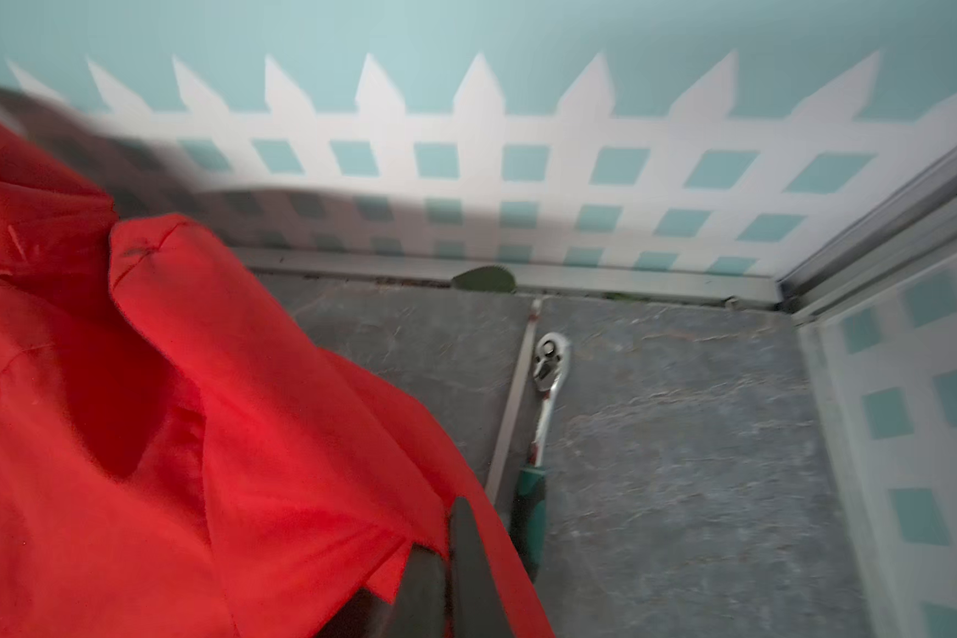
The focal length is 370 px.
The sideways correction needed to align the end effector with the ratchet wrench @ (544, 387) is 7 centimeters to the right.
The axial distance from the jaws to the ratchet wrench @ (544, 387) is 15 centimeters.
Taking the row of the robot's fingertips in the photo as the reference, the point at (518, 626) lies below it.
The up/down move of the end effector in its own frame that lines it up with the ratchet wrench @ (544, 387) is 7 centimeters down.
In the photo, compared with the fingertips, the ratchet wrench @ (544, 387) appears higher.
